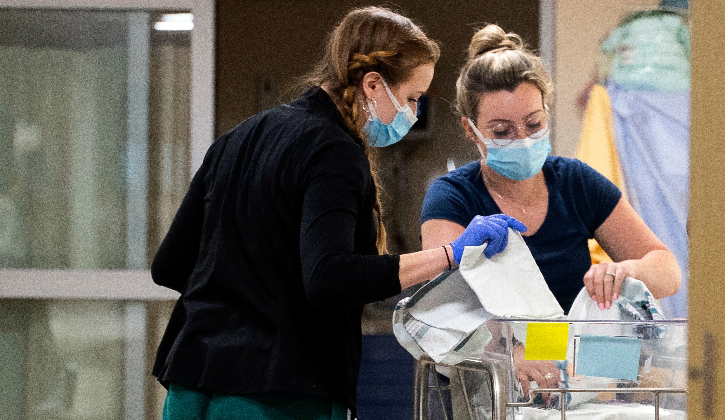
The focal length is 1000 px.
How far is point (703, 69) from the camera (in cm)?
105.4
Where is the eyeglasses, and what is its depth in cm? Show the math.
Location: (513, 130)
Edge pixels: (484, 136), (548, 124)
Size in pixels = √((548 − 484)² + (136 − 124)²) = 65 px
Actual size ≈ 14.1 cm
Distance = focal length × actual size ÷ size in pixels = 1000 × 14.1 ÷ 65 = 216.9 cm
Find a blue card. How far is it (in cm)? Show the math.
Location: (608, 356)
Edge pixels: (577, 355), (638, 358)
Size in pixels = √((638 − 577)² + (358 − 355)²) = 61 px
Actual size ≈ 10.3 cm
Distance = focal length × actual size ÷ size in pixels = 1000 × 10.3 ÷ 61 = 168.9 cm
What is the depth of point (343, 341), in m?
1.749
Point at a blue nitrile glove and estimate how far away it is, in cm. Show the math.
Location: (486, 233)
Edge pixels: (452, 248), (520, 221)
Size in pixels = √((520 − 452)² + (248 − 221)²) = 73 px
Actual size ≈ 13.0 cm
Distance = focal length × actual size ÷ size in pixels = 1000 × 13.0 ÷ 73 = 178.1 cm
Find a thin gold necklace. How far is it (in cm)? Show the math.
Location: (507, 199)
Edge pixels: (483, 182), (531, 201)
Size in pixels = √((531 − 483)² + (201 − 182)²) = 52 px
Actual size ≈ 11.3 cm
Distance = focal length × actual size ÷ size in pixels = 1000 × 11.3 ÷ 52 = 217.3 cm
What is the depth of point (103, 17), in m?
2.943
